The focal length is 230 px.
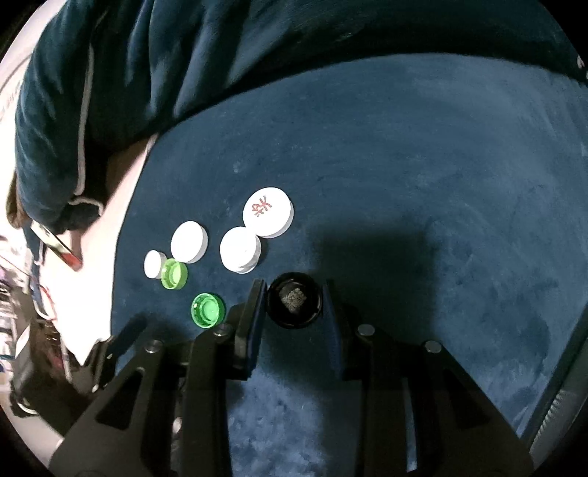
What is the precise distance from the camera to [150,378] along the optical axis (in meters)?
0.051

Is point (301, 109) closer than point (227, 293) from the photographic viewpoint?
No

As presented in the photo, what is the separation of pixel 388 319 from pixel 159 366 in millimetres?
140

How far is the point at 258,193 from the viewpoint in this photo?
0.183 m

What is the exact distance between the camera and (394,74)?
7.19 inches

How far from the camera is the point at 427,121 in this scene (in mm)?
160

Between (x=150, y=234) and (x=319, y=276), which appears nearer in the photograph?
(x=319, y=276)

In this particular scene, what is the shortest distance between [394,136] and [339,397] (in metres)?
0.217

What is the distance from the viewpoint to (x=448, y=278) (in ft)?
0.425

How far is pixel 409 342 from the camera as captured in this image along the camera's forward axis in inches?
5.08

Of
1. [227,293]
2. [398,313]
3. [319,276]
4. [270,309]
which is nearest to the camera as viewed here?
[270,309]

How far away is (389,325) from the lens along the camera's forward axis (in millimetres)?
138

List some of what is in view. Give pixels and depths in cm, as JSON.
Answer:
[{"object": "black cap", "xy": [294, 300], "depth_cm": 11.5}, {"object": "plain white cap", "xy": [241, 250], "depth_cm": 17.8}]

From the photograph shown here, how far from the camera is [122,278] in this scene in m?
0.250

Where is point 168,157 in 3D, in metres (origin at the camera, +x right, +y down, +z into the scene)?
(-0.177, -0.114, 0.280)

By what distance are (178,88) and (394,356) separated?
1.140 ft

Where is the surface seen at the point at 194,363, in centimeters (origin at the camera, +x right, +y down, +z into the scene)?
(-3.1, 4.1, 6.0)

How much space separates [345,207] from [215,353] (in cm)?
13.9
